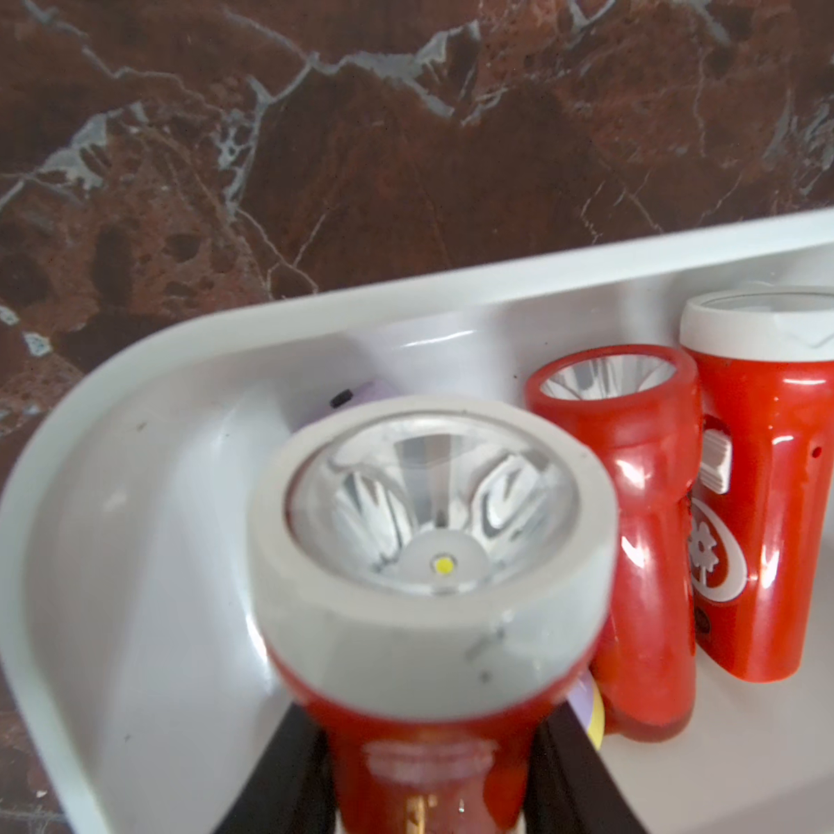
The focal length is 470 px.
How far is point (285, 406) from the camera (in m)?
0.137
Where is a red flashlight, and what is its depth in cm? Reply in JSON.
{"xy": [633, 412], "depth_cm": 11.4}
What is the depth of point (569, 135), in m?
0.138
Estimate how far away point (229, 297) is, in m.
0.130
